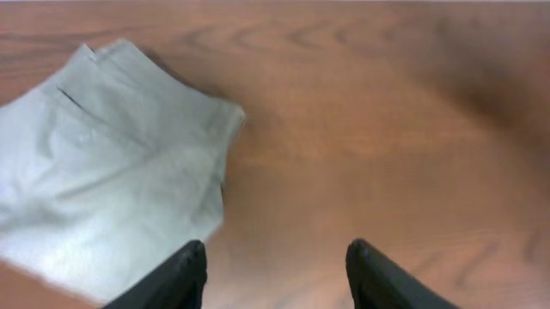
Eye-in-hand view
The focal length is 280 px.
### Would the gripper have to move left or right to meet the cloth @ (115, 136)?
left

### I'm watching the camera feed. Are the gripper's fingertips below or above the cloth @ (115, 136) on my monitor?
below

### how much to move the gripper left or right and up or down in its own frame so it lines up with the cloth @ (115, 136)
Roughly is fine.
left: 18 centimetres; down: 4 centimetres

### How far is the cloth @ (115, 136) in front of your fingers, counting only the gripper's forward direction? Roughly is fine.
21 centimetres

